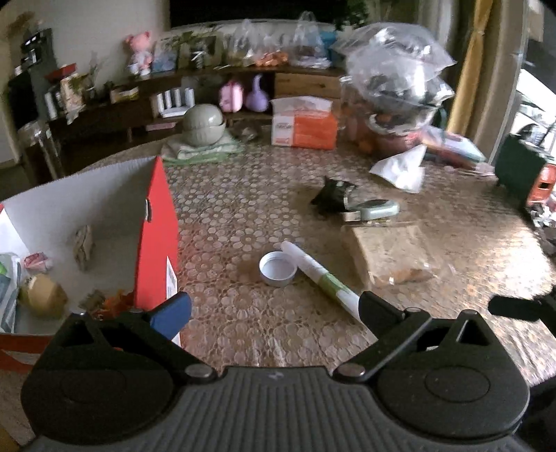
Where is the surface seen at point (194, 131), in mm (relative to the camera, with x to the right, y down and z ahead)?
(-159, -195, 464)

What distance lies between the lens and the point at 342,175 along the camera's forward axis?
0.45m

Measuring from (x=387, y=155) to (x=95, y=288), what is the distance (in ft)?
1.83

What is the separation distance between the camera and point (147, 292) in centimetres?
15.8

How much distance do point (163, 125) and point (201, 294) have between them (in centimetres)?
190.7

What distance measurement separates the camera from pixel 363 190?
418mm

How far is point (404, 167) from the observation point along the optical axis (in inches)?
17.37

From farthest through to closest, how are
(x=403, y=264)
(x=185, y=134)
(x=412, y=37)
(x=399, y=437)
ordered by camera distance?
(x=185, y=134)
(x=412, y=37)
(x=403, y=264)
(x=399, y=437)

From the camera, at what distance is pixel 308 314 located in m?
0.25

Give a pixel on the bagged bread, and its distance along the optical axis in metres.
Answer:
(389,254), 0.285 metres

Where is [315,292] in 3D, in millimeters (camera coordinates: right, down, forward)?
(42, 65, 272)

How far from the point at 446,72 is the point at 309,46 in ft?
3.05

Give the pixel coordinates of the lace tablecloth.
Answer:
(243,216)

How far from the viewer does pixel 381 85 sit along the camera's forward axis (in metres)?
0.40

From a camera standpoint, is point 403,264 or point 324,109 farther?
point 324,109

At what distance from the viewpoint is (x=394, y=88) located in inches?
15.31

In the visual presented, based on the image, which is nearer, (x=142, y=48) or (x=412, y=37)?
(x=412, y=37)

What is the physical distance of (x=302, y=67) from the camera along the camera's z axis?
1.44 metres

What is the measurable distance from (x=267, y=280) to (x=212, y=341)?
0.287ft
